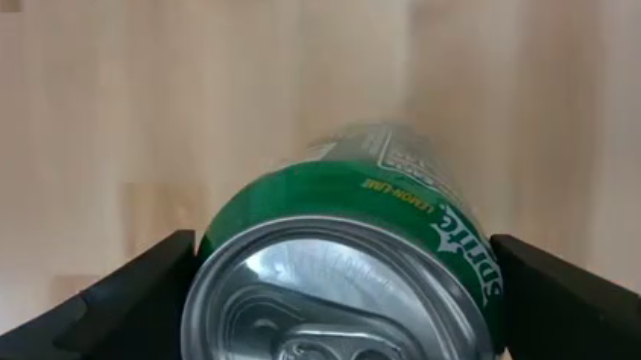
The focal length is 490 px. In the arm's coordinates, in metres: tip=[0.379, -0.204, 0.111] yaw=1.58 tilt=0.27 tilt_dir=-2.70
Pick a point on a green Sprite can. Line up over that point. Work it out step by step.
Green Sprite can: pixel (344, 301)
Going straight down, the gripper lands at: (344, 254)
Gap right in the picture ~ 0.001 m
Gap up in the picture ~ -0.001 m
Picture right, in the arm's axes = (cos(yaw), sin(yaw)) = (cos(1.58), sin(1.58)) = (-0.009, 1.000)
Picture up, in the arm's axes = (-sin(yaw), cos(yaw)) = (-1.000, -0.009)
Move = gap right * picture right + gap up * picture up = 0.001 * (-0.009, 1.000) + (-0.001) * (-1.000, -0.009) = (0.001, 0.001) m
New position = tip + move = (0.379, -0.204) + (0.001, 0.001) = (0.380, -0.203) m
Distance to move = sqrt(0.001**2 + 0.001**2) = 0.001 m
Already lined up (within 0.02 m)? 0.001 < 0.02, so yes
